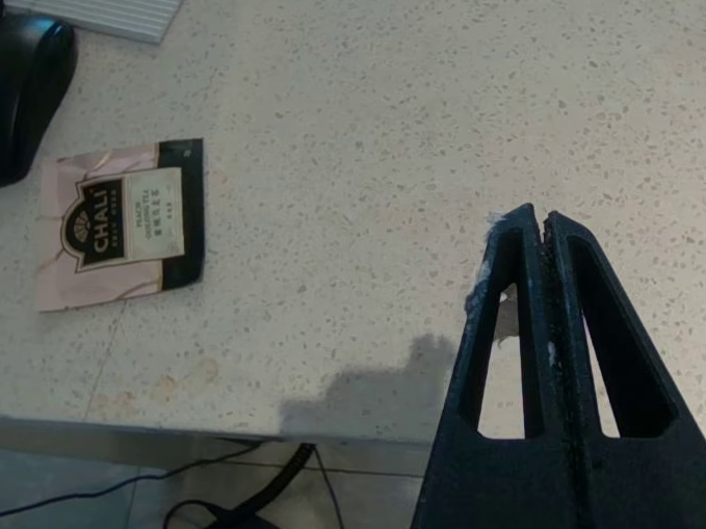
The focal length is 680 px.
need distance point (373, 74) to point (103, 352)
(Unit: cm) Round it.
Approximately 22 cm
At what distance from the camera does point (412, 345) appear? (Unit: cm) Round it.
Approximately 35 cm
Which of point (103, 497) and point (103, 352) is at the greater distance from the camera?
Point (103, 497)
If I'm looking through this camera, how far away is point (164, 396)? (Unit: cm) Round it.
Approximately 38 cm
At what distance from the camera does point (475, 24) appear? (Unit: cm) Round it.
Approximately 40 cm
